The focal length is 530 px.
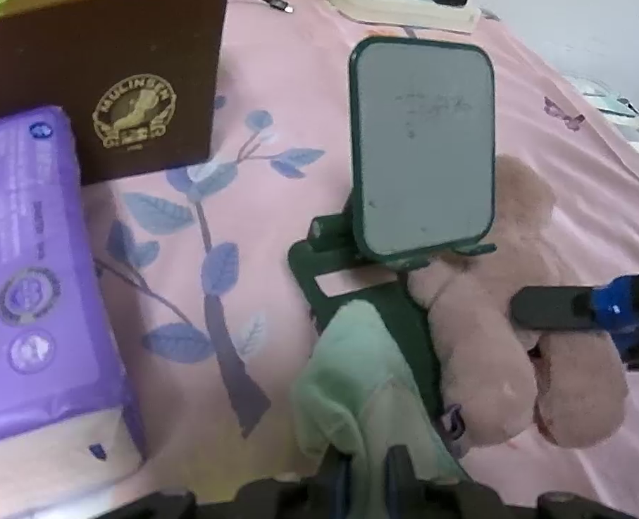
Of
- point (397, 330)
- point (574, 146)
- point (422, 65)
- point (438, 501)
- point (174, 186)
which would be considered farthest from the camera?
point (574, 146)

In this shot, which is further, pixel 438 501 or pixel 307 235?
pixel 307 235

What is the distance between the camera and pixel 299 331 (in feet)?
0.766

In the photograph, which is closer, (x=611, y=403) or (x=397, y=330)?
(x=611, y=403)

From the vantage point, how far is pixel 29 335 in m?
0.137

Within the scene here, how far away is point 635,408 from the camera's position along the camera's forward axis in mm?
242

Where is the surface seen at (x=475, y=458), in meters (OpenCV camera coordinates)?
(0.066, 0.084, 0.205)

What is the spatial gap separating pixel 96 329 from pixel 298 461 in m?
0.091

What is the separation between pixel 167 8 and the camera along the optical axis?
21.8 cm

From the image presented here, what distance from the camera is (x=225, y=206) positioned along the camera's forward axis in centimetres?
28.1

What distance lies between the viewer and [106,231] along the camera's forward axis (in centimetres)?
25.3

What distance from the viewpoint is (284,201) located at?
0.293m

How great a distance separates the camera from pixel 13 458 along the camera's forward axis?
0.416 feet

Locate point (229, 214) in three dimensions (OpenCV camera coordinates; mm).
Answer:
(-48, -24, 277)

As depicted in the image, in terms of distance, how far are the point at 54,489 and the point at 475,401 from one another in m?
0.161

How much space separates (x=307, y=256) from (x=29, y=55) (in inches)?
6.56

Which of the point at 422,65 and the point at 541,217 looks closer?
the point at 422,65

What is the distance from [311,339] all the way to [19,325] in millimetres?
129

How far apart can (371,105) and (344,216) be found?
0.081 metres

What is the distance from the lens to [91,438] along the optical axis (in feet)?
0.458

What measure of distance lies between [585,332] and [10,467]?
0.729 feet

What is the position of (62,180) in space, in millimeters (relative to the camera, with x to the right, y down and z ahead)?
(-101, -33, 187)

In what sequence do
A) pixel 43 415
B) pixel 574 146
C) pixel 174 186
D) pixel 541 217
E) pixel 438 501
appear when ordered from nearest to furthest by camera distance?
pixel 438 501 < pixel 43 415 < pixel 541 217 < pixel 174 186 < pixel 574 146
